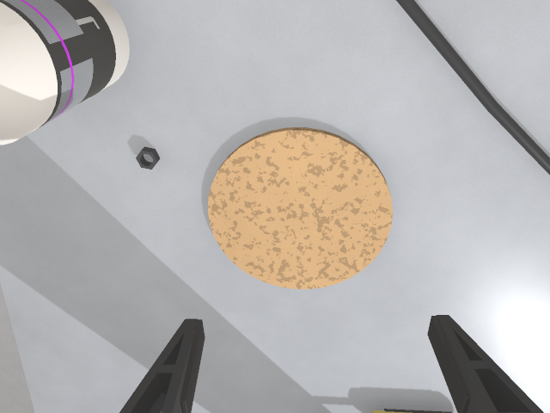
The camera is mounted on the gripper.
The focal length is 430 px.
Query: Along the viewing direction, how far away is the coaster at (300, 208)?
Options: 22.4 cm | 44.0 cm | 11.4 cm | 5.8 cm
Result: 22.4 cm
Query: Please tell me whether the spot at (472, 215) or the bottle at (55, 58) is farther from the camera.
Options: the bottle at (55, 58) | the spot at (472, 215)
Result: the spot at (472, 215)
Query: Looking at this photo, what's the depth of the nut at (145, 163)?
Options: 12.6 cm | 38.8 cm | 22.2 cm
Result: 22.2 cm
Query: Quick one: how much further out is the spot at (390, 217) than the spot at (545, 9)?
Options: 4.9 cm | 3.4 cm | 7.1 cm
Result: 4.9 cm
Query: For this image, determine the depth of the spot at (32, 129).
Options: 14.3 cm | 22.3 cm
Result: 14.3 cm
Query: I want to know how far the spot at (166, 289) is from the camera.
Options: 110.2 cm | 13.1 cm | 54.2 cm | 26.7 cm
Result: 26.7 cm
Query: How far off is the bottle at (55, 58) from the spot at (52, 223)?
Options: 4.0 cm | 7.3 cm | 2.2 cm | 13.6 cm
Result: 13.6 cm
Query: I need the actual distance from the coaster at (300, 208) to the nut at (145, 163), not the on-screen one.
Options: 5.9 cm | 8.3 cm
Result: 8.3 cm
